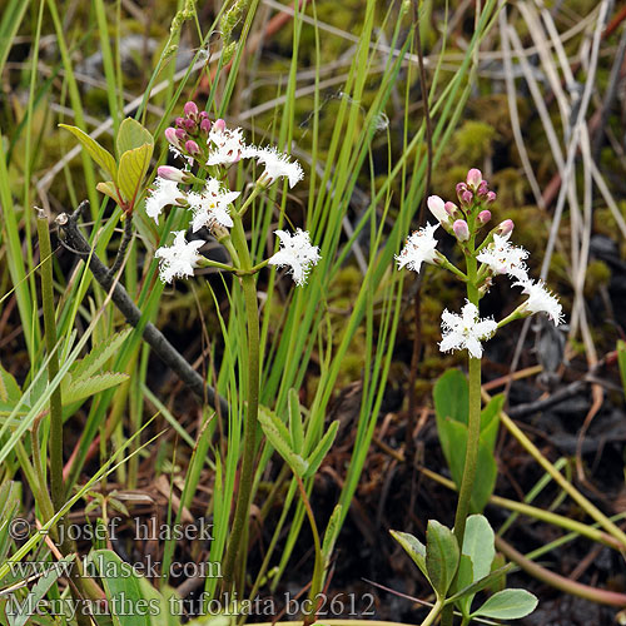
object width the white flower cluster near x=488, y=261 ... 5 cm
width of the oval leaf near x=441, y=556 ... 1 cm
length (the dark brown twig) ... 10 cm
the dark brown twig z distance from camera ... 45 cm
greater camera distance (the oval leaf near x=441, y=556, the green leaf near x=450, y=407) ... The green leaf
